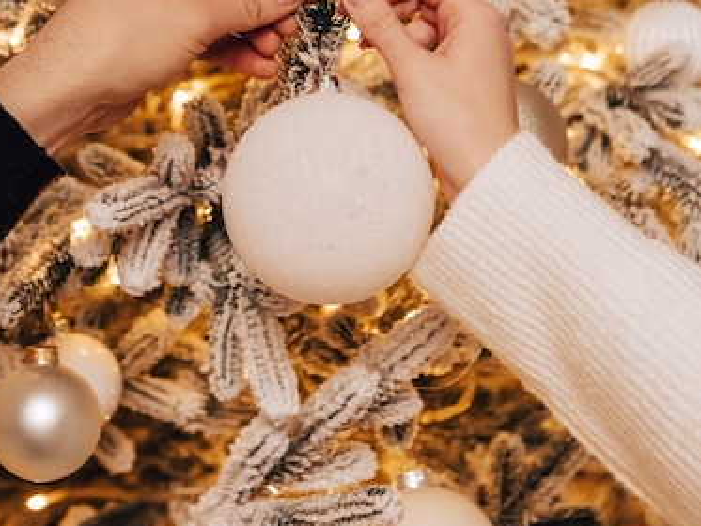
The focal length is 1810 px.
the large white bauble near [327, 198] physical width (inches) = 3.8
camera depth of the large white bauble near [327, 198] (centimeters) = 81.9
